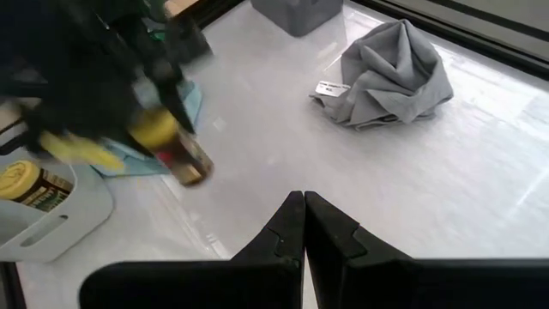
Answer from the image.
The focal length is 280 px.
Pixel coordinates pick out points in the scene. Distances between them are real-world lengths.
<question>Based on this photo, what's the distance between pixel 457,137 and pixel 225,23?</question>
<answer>approx. 50.6 cm</answer>
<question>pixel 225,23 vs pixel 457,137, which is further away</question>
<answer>pixel 225,23</answer>
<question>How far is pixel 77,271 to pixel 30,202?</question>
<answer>approx. 11.4 cm</answer>
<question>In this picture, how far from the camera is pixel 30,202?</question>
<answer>approx. 34.1 cm</answer>
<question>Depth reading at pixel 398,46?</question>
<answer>approx. 37.8 cm</answer>
